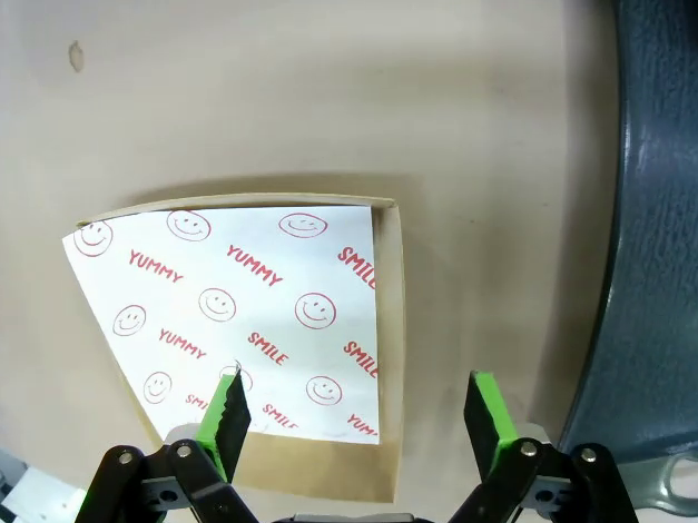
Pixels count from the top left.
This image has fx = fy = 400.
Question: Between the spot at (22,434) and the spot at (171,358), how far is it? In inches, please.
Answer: Approximately 11.3 in.

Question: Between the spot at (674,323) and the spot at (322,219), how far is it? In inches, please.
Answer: Approximately 6.5 in.

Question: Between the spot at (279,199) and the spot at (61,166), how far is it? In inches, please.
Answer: Approximately 5.0 in.

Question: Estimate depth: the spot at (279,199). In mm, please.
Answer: The depth is 145 mm.

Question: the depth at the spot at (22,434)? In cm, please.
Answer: Around 28.0 cm.

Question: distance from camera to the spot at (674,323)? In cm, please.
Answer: The spot at (674,323) sits about 14.1 cm away.

